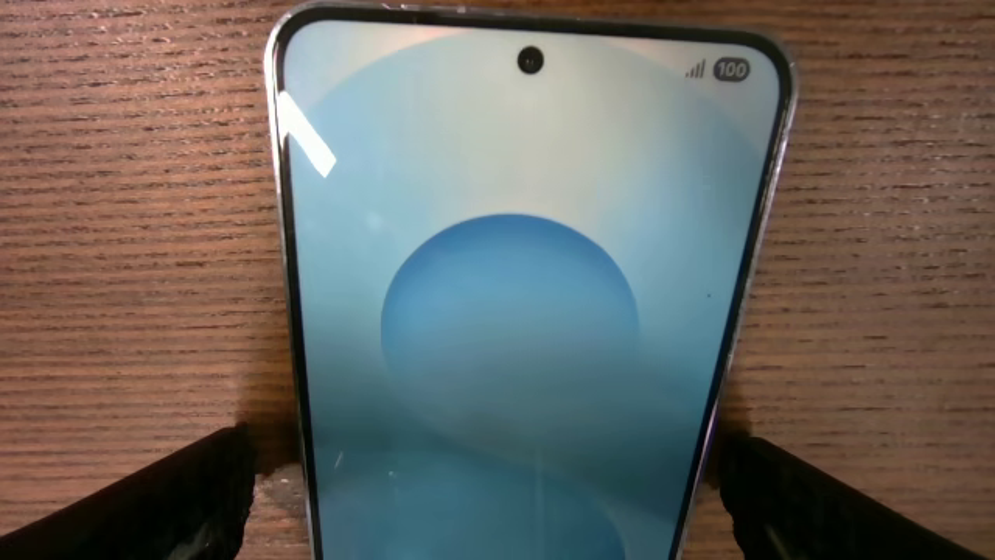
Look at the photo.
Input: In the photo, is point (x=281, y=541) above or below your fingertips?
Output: below
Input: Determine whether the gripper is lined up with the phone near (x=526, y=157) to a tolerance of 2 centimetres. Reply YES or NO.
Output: NO
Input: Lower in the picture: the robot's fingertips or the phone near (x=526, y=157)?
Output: the robot's fingertips
